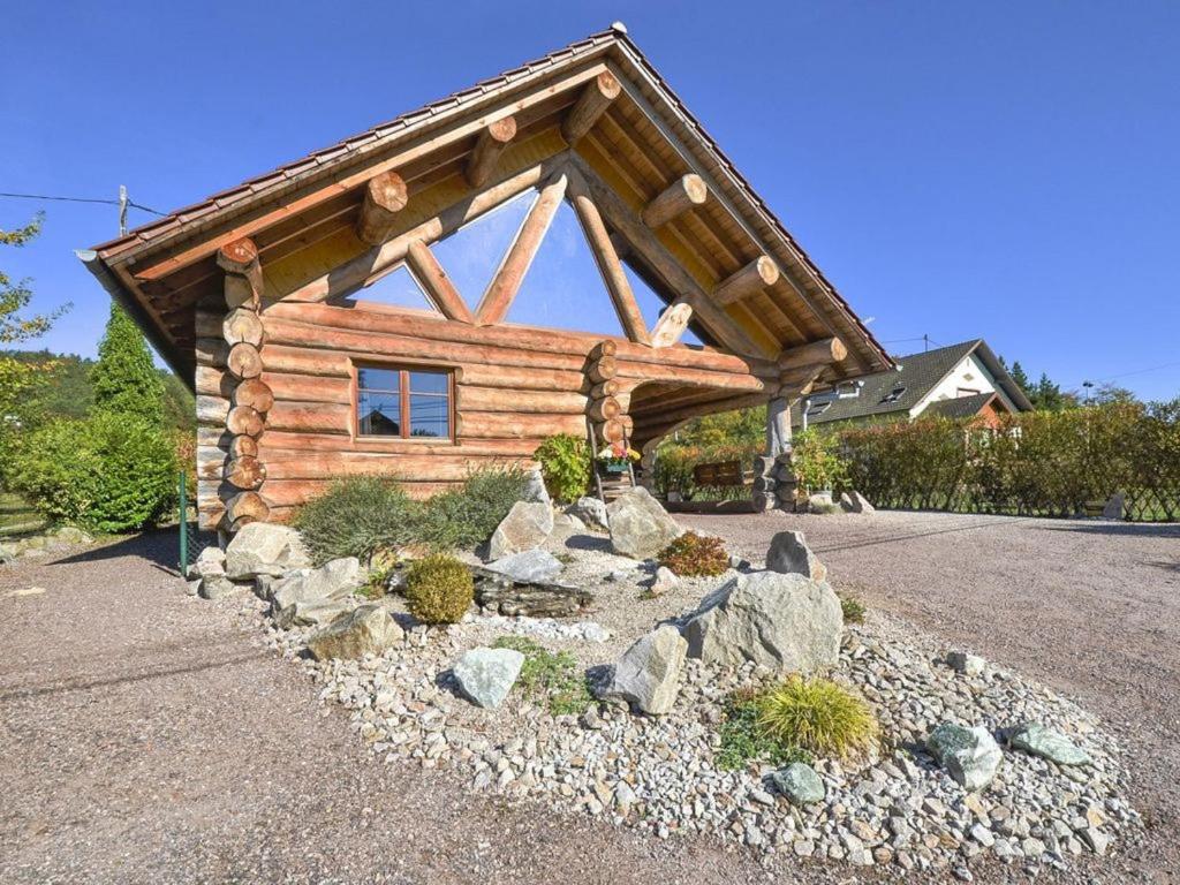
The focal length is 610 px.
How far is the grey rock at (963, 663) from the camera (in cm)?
425.4
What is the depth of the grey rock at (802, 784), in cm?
304.7
